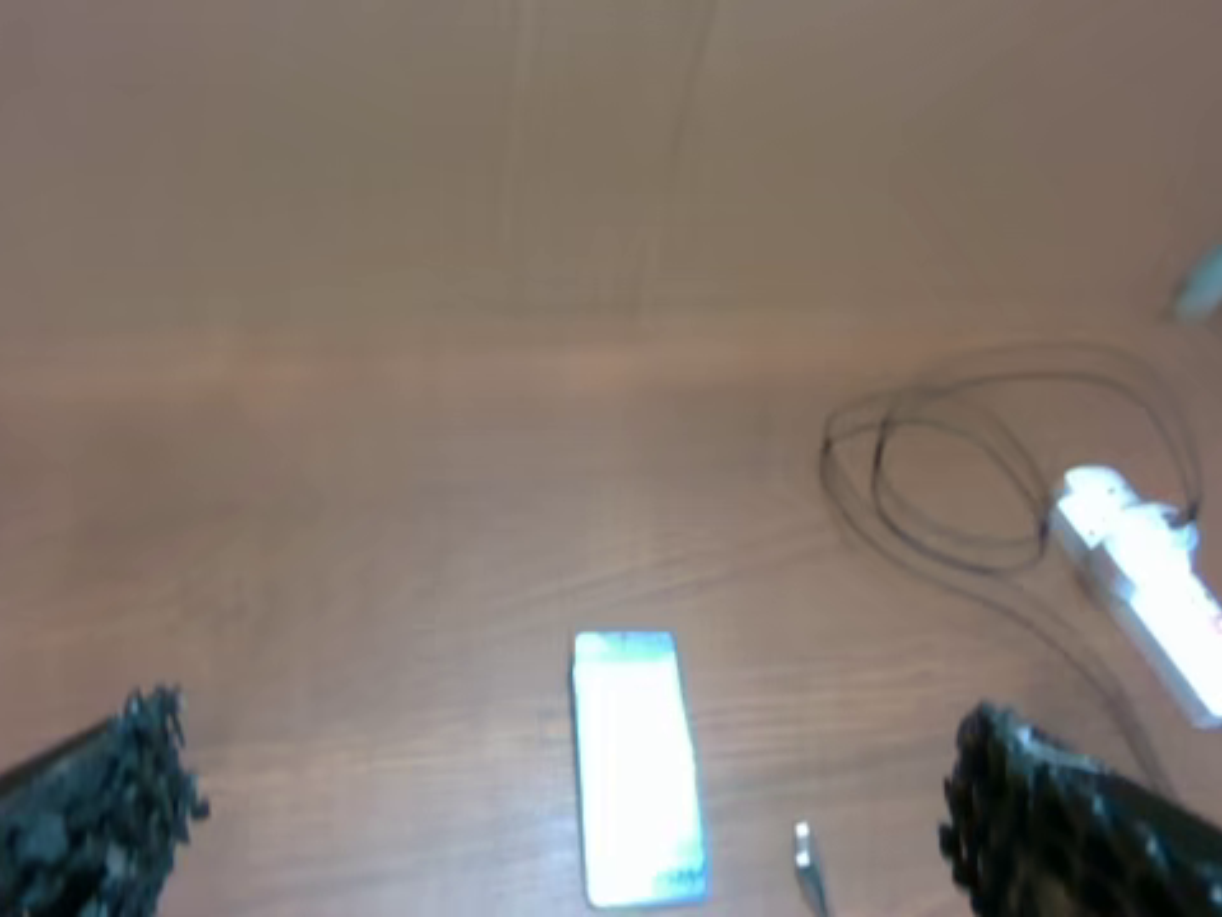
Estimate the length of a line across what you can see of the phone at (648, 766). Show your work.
Real size ≈ 7.6 cm
Opposite edges: (580, 771), (694, 763)
Size in pixels = sqrt((694 - 580)^2 + (771 - 763)^2) = 114 px
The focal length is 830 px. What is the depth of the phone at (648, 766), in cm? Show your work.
Depth = focal length * real size / size in pixels = 830 * 7.6 / 114 = 55.3 cm
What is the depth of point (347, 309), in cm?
73.1
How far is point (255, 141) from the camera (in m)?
0.591
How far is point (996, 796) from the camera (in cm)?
8.9
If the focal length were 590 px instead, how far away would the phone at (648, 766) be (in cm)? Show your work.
Depth = focal length * real size / size in pixels = 590 * 7.6 / 114 = 39.3 cm
